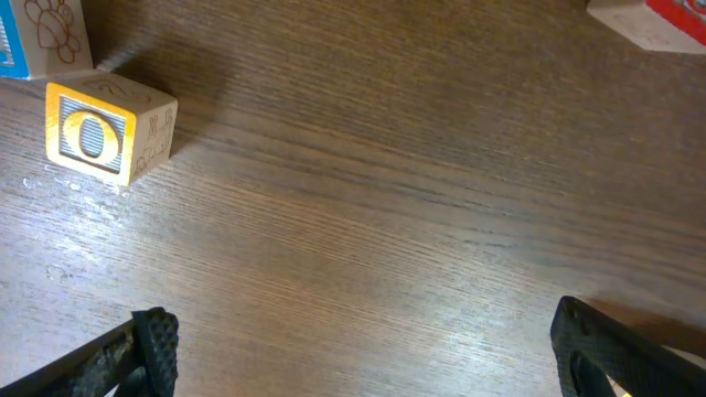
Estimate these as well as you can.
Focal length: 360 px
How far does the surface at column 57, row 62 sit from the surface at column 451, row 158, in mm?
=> 153 mm
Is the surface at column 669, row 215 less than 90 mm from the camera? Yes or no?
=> no
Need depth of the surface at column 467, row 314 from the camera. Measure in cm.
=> 19.1 cm
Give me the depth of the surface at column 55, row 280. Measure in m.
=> 0.196 m
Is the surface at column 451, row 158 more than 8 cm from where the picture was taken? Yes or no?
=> yes
